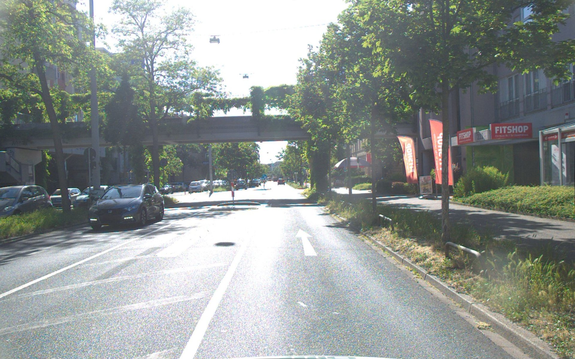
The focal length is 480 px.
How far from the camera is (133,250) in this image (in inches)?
419

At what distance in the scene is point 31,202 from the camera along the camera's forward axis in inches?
799

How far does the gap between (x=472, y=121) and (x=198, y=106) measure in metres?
20.7

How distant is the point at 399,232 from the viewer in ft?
36.4

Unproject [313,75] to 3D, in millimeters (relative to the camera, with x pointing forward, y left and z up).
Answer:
(22463, -998, 4487)

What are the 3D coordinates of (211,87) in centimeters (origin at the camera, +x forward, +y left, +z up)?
(3226, 540, 565)

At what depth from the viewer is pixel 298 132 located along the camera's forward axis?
3920 centimetres

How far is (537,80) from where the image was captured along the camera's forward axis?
81.4 feet

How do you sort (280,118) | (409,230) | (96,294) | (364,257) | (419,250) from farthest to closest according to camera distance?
(280,118) → (409,230) → (364,257) → (419,250) → (96,294)

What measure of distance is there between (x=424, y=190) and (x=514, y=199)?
33.6ft

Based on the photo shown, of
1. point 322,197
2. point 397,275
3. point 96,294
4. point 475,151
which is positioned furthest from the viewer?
point 322,197

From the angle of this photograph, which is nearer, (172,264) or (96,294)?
(96,294)

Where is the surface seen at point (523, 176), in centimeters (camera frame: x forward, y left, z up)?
(3282, -1568, 0)

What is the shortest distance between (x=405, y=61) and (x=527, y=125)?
57.6 ft

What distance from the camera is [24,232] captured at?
49.4 feet

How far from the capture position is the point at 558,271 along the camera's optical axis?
19.9ft

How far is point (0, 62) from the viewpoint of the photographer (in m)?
18.9

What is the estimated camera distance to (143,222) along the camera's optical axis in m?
17.2

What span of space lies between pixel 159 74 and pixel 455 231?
106 feet

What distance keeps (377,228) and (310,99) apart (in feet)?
32.9

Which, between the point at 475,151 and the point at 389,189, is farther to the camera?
the point at 389,189

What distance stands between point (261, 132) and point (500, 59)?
3131 centimetres
